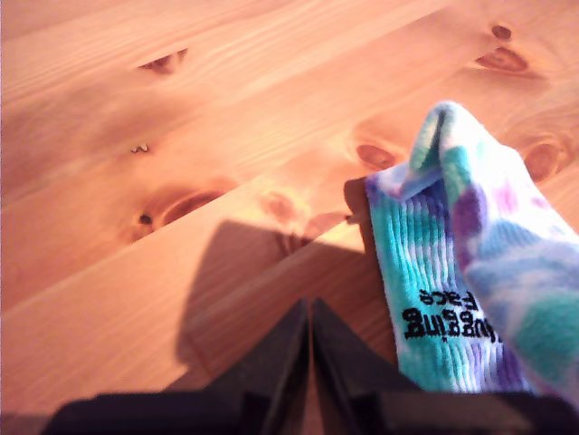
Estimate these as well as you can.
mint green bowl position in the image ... Mint green bowl not found
